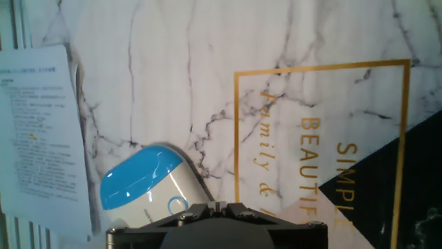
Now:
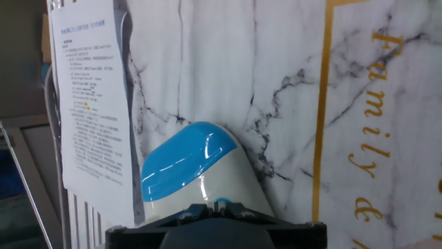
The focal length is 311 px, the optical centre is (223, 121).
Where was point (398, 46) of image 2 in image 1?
[274, 99]
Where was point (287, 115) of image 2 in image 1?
[216, 138]
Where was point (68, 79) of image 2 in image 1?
[9, 114]
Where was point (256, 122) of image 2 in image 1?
[195, 143]
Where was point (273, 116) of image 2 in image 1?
[206, 139]
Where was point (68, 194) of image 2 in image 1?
[6, 218]
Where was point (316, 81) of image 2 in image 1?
[232, 117]
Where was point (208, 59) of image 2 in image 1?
[156, 101]
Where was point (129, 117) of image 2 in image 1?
[83, 144]
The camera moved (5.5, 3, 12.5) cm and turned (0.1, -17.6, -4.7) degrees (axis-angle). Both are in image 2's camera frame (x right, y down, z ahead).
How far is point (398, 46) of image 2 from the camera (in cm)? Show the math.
Match in image 1: (274, 99)
Lens distortion: small
Without the rotation = (274, 99) rotated by (-0.1, 17.6, 4.7) degrees = (383, 106)
Parallax in y = 106 − 46 = 60 px
Pixels from centre = 106 − 121 = -15 px
Depth = (focal length × move down − pixels from centre × move ahead) ÷ parallax = (311 × 3 − (-15) × 12.5) ÷ 60 = (933 − (-187.5)) ÷ 60 = 1120.5 ÷ 60 = 18.7 cm
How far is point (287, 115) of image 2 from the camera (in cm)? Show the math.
Match in image 1: (216, 138)
Lens distortion: small
Without the rotation = (216, 138) rotated by (-0.1, 17.6, 4.7) degrees = (312, 143)
Parallax in y = 143 − 115 = 28 px
Pixels from centre = 143 − 121 = 22 px
Depth = (focal length × move down − pixels from centre × move ahead) ÷ parallax = (311 × 3 − 22 × 12.5) ÷ 28 = (933 − 275) ÷ 28 = 658 ÷ 28 = 23.5 cm
